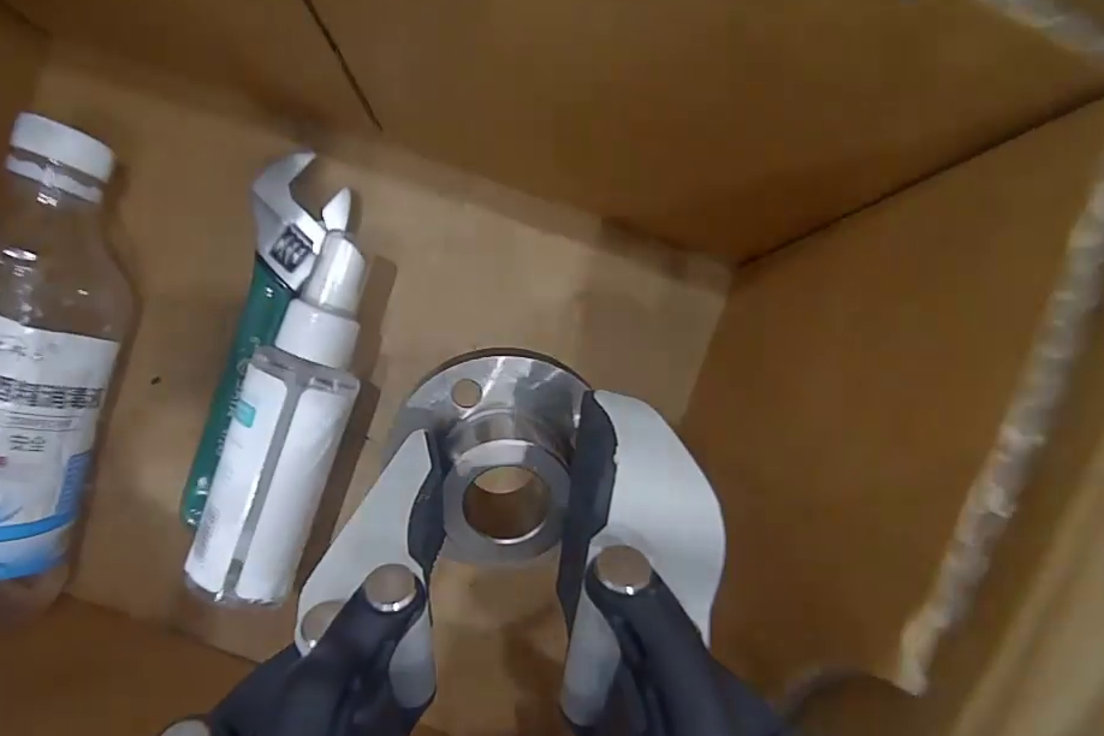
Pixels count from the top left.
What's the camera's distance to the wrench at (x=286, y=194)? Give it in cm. 21.0 centimetres
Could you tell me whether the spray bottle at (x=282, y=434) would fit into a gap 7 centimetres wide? Yes
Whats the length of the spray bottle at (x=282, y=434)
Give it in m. 0.139 metres
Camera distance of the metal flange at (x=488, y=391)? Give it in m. 0.135 metres
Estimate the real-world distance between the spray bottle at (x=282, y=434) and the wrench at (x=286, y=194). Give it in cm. 9.0 centimetres
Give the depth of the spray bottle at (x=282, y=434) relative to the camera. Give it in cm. 19.5 centimetres
